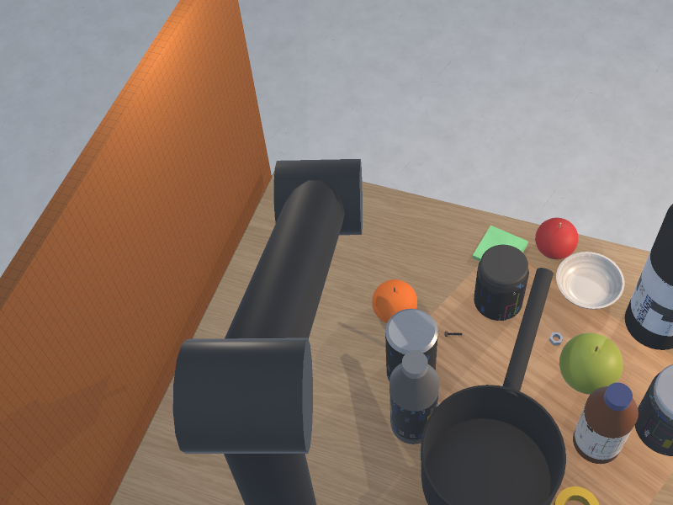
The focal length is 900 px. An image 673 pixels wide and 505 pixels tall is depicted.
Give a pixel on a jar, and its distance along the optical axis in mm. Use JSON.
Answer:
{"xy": [500, 282], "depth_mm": 1188}

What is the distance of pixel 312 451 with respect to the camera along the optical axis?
46.46 inches

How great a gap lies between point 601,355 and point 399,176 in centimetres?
141.1

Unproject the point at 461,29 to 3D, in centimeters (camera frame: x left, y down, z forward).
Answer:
(-38.9, -69.2, 281.3)

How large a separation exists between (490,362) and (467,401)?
0.115m

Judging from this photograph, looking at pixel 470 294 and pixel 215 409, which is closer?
pixel 215 409

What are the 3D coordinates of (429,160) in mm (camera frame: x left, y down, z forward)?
(-261, -258, 2534)

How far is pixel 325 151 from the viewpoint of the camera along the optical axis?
101.34 inches

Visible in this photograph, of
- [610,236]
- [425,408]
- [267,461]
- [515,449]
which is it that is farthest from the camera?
[610,236]

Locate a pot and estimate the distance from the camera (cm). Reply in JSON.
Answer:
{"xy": [495, 434], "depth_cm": 117.3}

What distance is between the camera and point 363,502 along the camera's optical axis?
1.138 metres

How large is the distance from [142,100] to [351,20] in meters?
1.944

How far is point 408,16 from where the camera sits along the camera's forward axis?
9.387 ft

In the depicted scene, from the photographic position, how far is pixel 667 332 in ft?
3.899

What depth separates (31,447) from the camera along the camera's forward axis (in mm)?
983

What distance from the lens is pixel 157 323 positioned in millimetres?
1222

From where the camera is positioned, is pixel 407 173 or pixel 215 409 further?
pixel 407 173

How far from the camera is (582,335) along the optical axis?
1.180 metres

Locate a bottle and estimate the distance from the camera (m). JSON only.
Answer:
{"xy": [606, 423], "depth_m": 1.063}

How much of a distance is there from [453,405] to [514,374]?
3.35 inches
